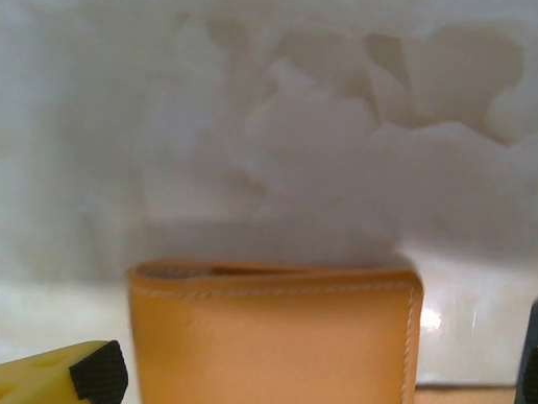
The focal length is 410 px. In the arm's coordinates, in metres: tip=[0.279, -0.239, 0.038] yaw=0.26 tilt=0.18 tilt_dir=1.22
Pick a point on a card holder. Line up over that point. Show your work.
Card holder: pixel (271, 362)
Where the gripper would land: (320, 336)
Error right in the picture ≈ -0.012 m
Error up in the picture ≈ -0.007 m
Picture right, in the arm's axes = (cos(yaw), sin(yaw)) = (cos(0.26), sin(0.26)) = (0.966, 0.257)
Picture up, in the arm's axes = (-sin(yaw), cos(yaw)) = (-0.257, 0.966)
Move = error right × picture right + error up × picture up = -0.012 × (0.966, 0.257) + (-0.007) × (-0.257, 0.966) = (-0.010, -0.010) m
Target = tip + move = (0.279, -0.239) + (-0.010, -0.010) = (0.269, -0.249) m
Length of the move = √((-0.010)² + (-0.010)²) = 0.014 m
Lined up to begin with (within 0.02 m)? 0.014 < 0.02, so yes
